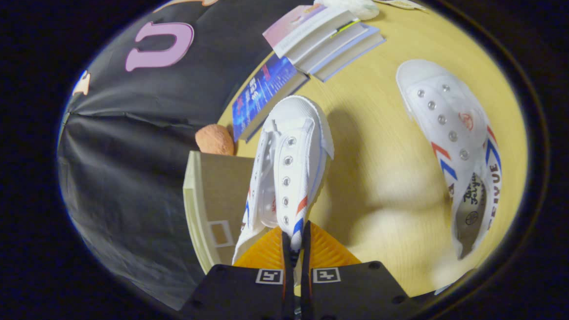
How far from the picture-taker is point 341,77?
0.754ft

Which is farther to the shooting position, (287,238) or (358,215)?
(358,215)

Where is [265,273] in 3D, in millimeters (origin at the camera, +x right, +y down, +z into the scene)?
(-11, 66, 63)

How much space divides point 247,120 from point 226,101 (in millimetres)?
467

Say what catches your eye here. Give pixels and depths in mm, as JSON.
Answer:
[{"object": "table", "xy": [372, 178], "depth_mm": 191}, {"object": "box", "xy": [210, 212], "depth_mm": 181}]

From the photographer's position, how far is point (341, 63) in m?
0.219

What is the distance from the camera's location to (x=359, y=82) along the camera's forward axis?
0.672 ft

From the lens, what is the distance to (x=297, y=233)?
10.8cm

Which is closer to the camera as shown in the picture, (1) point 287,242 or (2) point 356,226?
(1) point 287,242

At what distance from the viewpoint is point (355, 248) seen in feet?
0.650

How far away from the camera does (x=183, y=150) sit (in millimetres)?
727

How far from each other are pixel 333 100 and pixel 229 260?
0.312 meters

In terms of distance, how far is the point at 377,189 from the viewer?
0.606 feet

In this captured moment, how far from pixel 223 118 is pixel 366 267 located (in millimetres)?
755

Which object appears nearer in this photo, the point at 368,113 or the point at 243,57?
the point at 368,113

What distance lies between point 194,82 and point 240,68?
0.742 ft

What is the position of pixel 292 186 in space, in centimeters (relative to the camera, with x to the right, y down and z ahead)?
(0.6, 2.4, 12.4)

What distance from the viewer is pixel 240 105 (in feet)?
1.462
